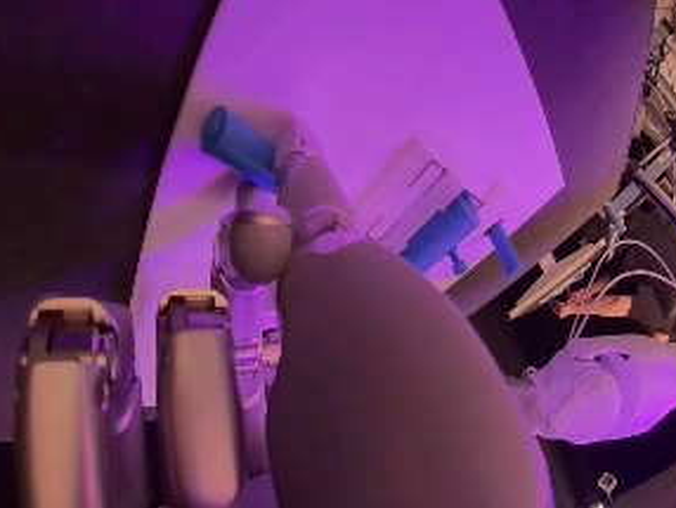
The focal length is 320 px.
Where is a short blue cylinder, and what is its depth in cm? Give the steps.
Position in the image: (239, 145)
Endpoints: (230, 168), (256, 132)
Size in pixels = √((256 − 230)² + (168 − 132)²) = 44 px
Physical size ≈ 1.4 cm
Distance from the camera = focal length × physical size / size in pixels = 320 × 1.4 / 44 = 10.2 cm
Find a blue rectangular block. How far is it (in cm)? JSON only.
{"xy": [440, 232], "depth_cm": 19.0}
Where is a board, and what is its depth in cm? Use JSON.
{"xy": [377, 24], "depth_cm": 10.0}
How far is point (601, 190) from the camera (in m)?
0.429
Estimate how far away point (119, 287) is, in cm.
15.0
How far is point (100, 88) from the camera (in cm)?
8.0
